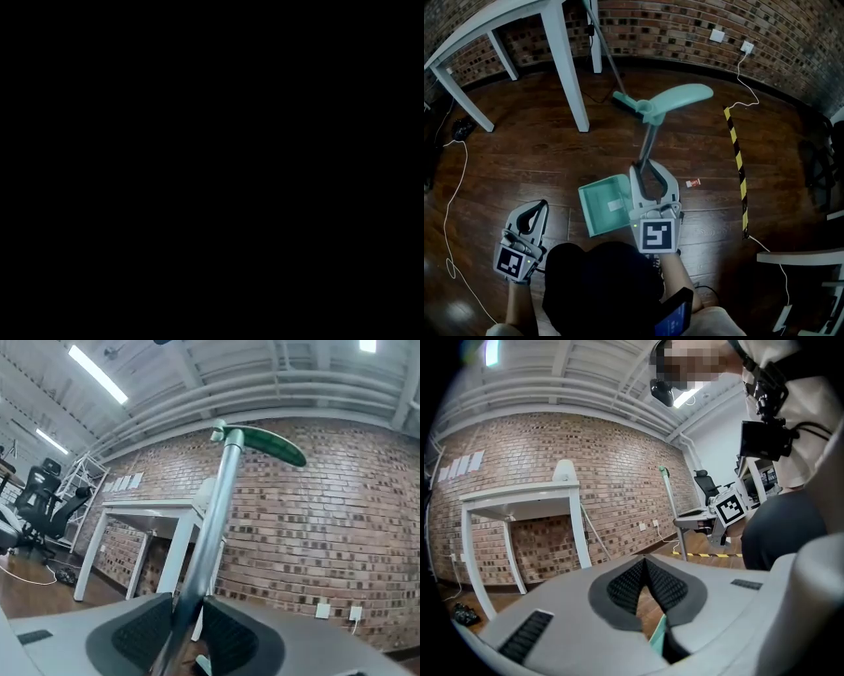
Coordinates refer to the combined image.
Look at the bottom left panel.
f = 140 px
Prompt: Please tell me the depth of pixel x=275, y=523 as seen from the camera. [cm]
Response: 100.4

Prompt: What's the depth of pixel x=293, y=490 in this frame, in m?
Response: 1.062

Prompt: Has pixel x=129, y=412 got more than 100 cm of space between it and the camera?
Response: yes

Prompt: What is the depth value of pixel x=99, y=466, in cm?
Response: 230.5

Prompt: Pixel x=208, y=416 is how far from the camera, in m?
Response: 1.984

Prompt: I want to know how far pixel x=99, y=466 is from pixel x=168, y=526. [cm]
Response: 268.4

